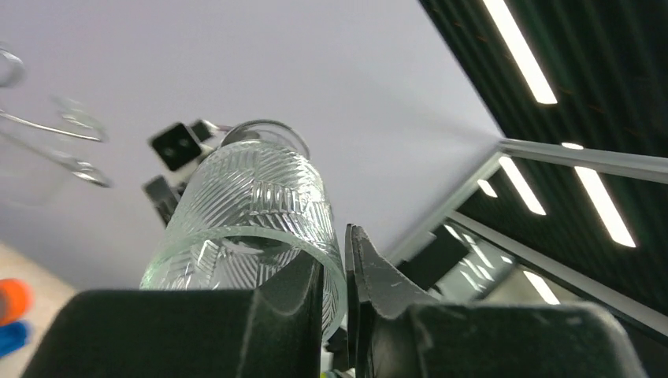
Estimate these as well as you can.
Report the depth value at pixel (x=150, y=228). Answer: 2.4 feet.
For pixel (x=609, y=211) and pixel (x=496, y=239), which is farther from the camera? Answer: Pixel (x=496, y=239).
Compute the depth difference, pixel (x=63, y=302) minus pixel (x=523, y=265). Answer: -11.7 feet.
